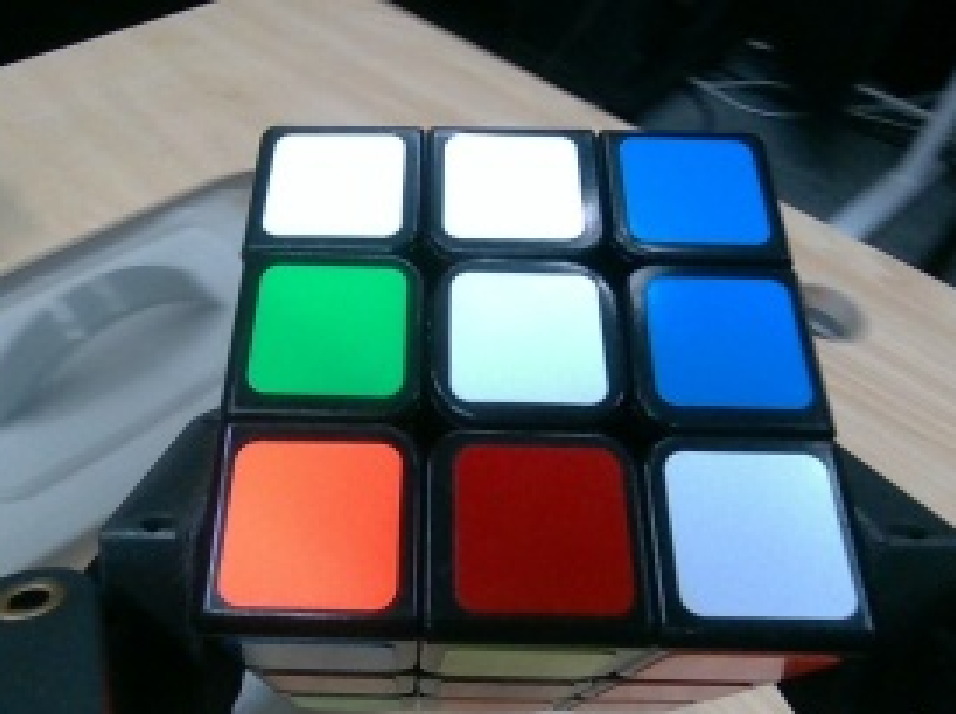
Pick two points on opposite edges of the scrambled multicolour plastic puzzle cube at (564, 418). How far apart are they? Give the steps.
Physical span ≈ 5.9 cm
Edge pixels: (225, 418), (828, 418)
Apparent span = 828 - 225 = 603 px
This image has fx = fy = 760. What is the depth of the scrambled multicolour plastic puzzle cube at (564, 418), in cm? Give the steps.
Distance = focal length * physical span / apparent span = 760 * 5.9 / 603 = 7.4 cm
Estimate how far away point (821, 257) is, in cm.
47.5
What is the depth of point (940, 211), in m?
1.602
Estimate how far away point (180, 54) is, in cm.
58.8
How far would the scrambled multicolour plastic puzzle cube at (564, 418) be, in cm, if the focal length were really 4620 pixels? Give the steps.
Distance = focal length * physical span / apparent span = 4620 * 5.9 / 603 = 45.2 cm
